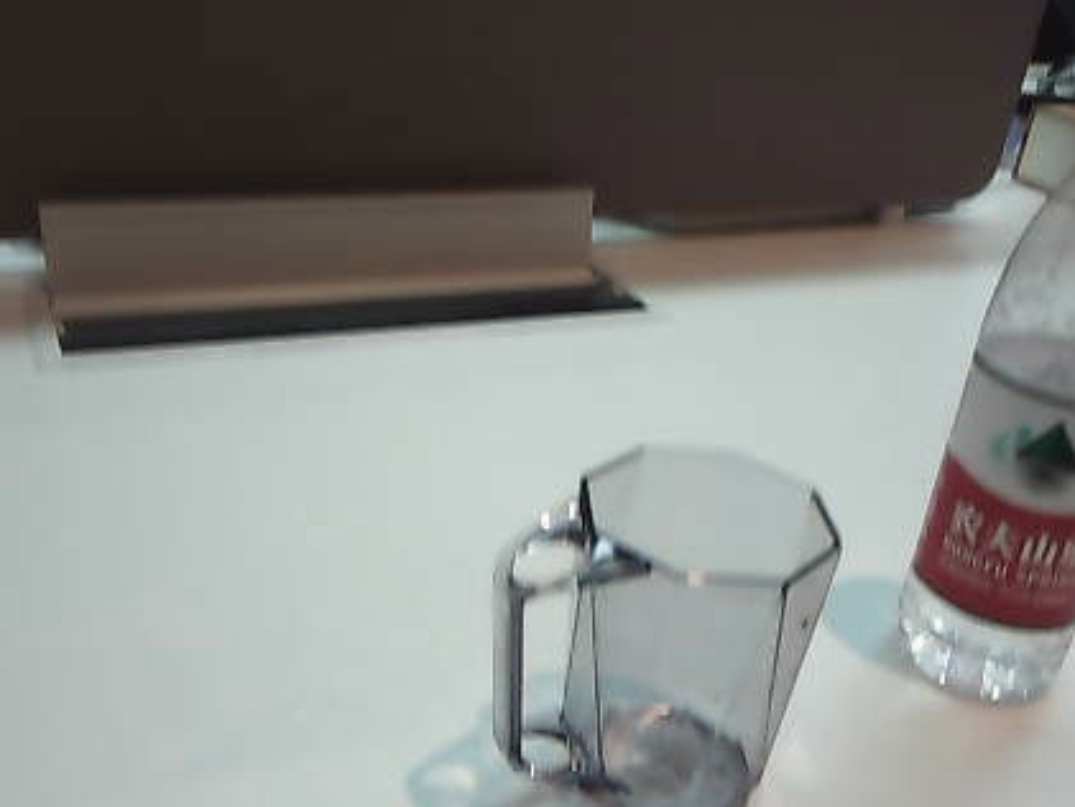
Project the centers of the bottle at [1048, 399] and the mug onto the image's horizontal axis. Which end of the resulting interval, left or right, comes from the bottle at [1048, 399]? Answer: right
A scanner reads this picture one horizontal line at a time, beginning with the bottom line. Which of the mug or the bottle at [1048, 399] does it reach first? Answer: the mug
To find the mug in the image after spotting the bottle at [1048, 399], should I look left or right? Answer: left
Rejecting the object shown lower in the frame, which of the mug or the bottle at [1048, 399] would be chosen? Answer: the bottle
